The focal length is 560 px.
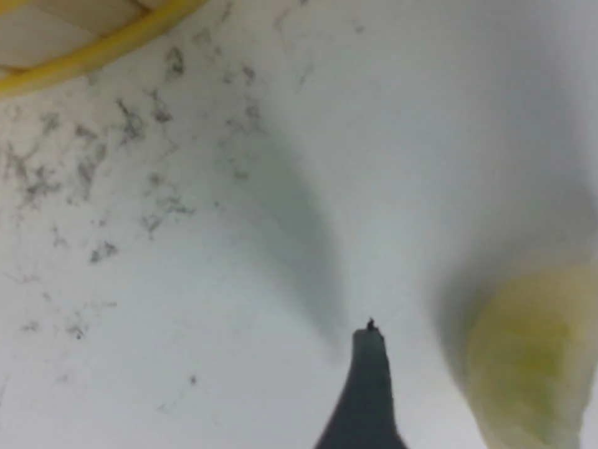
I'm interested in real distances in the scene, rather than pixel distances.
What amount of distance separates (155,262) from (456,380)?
77mm

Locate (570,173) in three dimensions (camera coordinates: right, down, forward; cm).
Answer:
(6.1, -1.1, 12.9)

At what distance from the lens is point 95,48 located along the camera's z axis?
0.114 meters

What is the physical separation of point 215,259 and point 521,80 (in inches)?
3.13

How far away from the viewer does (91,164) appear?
0.128 metres

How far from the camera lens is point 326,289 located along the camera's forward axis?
132 mm

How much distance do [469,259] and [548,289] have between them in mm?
19

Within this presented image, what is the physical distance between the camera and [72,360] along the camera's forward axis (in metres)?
0.134

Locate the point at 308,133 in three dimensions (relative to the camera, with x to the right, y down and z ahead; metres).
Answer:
(0.002, -0.021, 0.128)

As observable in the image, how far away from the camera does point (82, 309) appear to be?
5.19 inches

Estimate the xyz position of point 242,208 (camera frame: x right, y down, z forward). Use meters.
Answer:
(-0.013, -0.004, 0.129)

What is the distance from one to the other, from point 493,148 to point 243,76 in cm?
5.8

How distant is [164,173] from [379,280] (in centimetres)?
5.5

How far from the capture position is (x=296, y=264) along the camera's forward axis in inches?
5.16

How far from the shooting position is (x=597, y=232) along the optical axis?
13.1 centimetres

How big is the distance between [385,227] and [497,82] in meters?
0.040

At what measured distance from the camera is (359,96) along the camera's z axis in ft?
0.416

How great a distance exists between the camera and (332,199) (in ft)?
0.425
